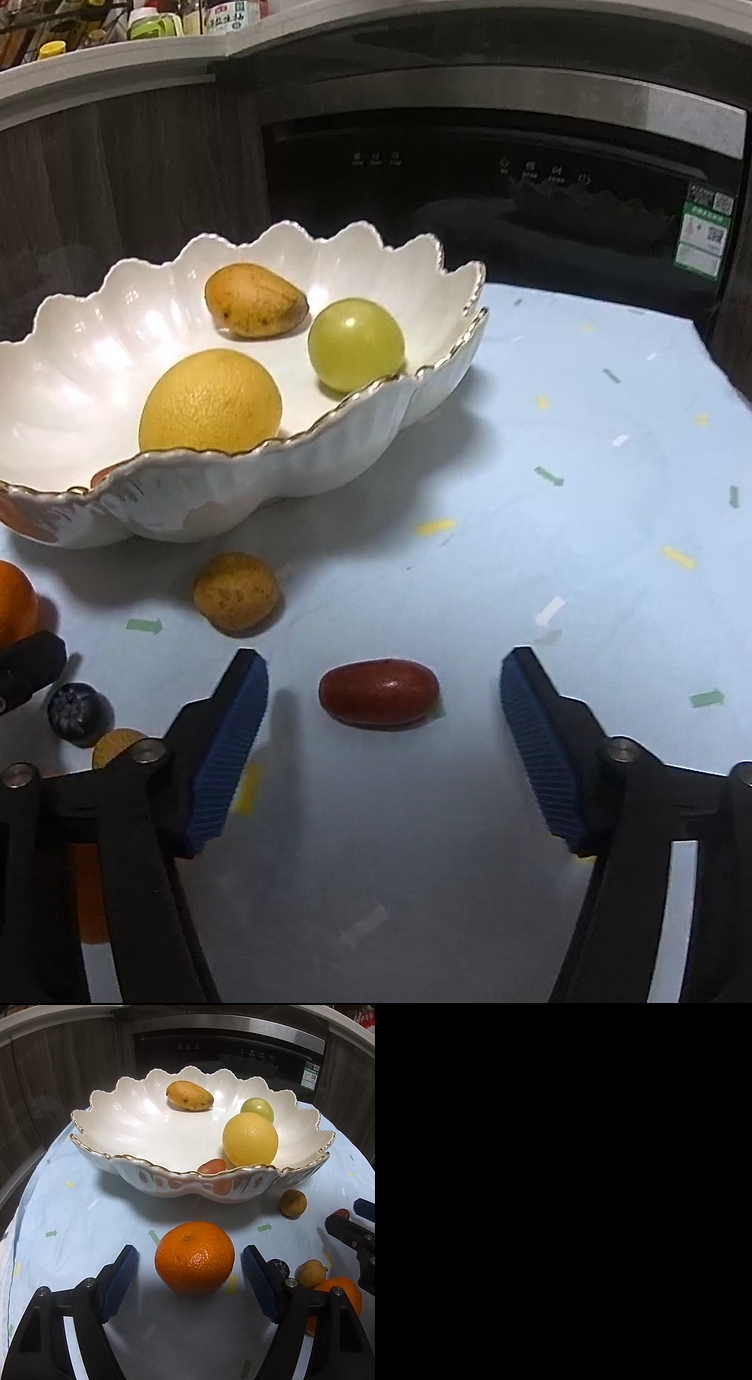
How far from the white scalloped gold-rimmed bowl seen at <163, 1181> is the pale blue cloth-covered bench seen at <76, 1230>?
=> 0.098 m
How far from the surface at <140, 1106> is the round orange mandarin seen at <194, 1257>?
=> 0.231 m
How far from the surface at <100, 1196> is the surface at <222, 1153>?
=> 0.134 m
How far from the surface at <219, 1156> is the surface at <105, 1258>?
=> 0.147 m
